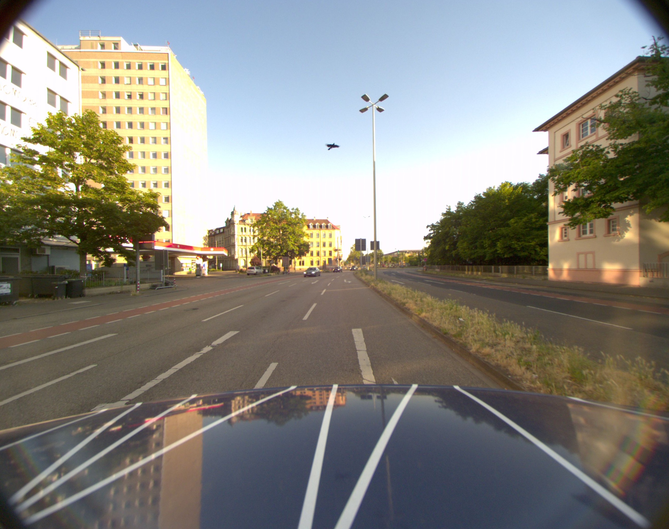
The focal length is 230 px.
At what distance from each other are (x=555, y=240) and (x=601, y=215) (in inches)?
250

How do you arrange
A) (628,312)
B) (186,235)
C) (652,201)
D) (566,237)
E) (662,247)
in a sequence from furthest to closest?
(186,235) → (566,237) → (662,247) → (652,201) → (628,312)

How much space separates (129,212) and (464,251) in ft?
110

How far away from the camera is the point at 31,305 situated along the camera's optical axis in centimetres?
1152

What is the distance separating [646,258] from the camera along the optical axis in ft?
44.5

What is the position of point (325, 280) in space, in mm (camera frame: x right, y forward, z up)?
(-1071, 25530, -1466)

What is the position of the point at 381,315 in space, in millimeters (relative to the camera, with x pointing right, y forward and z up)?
(1515, 7730, -1580)

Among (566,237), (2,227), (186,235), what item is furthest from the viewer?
(186,235)

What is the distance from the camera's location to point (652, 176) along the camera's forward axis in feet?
39.2

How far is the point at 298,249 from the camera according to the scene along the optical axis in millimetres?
51408

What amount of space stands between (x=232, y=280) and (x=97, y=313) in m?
18.8

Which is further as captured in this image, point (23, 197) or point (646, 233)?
point (646, 233)

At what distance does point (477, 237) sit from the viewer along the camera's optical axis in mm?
30485

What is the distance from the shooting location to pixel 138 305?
11923mm

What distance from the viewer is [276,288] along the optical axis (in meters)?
18.0

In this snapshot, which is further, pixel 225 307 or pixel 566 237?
pixel 566 237

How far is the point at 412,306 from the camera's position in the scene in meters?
7.93

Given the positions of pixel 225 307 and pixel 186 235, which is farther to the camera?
pixel 186 235

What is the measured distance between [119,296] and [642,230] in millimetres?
31445

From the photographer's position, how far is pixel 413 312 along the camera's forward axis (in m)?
7.00

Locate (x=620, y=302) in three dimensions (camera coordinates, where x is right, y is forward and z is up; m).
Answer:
(12.35, 10.21, -1.51)

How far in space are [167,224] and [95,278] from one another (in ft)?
26.1

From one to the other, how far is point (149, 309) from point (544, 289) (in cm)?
2266
